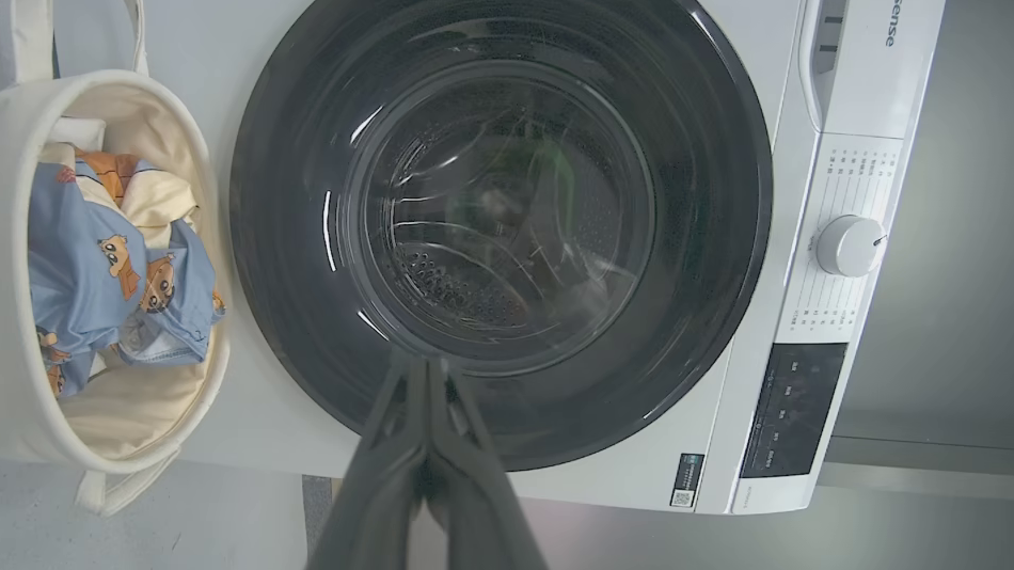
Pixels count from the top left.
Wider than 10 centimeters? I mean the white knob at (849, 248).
No
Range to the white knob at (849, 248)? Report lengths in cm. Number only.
45.4
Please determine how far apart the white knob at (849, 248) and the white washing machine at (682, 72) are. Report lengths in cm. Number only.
21.8
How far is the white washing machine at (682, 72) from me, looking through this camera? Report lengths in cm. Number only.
42.4
